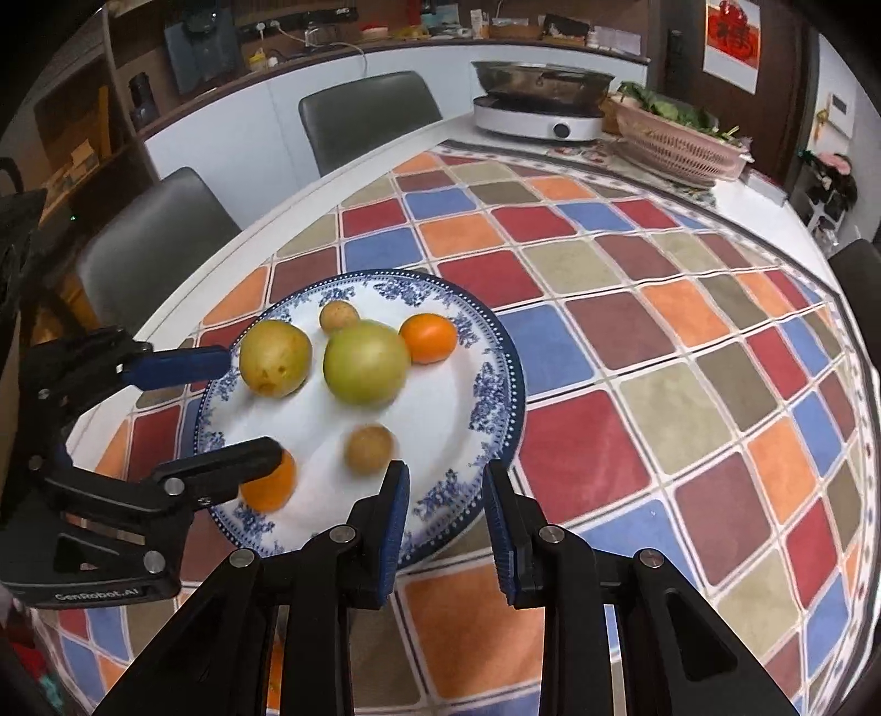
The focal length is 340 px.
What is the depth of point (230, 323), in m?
0.262
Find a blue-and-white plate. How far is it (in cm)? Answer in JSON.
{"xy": [457, 413], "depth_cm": 18.7}
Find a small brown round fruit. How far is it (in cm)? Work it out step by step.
Pixel: (368, 453)
Edge pixels: (344, 449), (394, 449)
Apparent size = 394 - 344 = 50 px
Physical size ≈ 2.6 cm
Depth = focal length · physical size / apparent size = 340 · 2.6 / 50 = 17.7 cm
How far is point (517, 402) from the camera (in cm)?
17.6
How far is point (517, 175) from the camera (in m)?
0.376
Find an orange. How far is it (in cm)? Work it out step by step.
Pixel: (429, 336)
Edge pixels: (420, 314), (441, 360)
Apparent size = √((441 - 420)² + (360 - 314)²) = 51 px
Physical size ≈ 3.0 cm
Depth = focal length · physical size / apparent size = 340 · 3.0 / 51 = 20.0 cm
